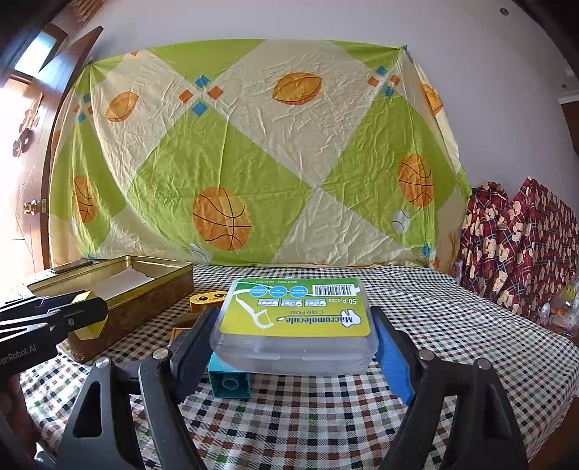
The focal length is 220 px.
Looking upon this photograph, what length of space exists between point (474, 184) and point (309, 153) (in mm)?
599

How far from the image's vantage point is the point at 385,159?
1.771 feet

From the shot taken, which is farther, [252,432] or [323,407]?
[323,407]

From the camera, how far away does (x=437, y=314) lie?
292 millimetres

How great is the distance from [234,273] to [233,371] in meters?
0.378

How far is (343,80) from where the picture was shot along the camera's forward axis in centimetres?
50.1

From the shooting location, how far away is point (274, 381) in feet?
0.557

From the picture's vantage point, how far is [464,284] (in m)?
0.550

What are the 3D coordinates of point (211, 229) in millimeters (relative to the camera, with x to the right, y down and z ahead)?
(-202, -49, 527)

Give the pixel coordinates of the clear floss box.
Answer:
(295, 322)

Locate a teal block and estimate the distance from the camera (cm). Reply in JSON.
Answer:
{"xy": [230, 383], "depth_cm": 14.4}

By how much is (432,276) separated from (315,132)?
0.475 m

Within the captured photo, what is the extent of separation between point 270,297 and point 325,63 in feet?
2.305

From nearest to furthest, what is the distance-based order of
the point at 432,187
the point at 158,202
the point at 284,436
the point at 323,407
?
the point at 284,436 < the point at 323,407 < the point at 158,202 < the point at 432,187

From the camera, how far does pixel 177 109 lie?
1.534 feet

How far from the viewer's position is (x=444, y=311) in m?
0.299

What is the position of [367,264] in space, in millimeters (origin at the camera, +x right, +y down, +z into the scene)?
(204, 43, 576)

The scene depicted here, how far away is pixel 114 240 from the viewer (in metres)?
0.518

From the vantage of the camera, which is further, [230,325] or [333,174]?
[333,174]
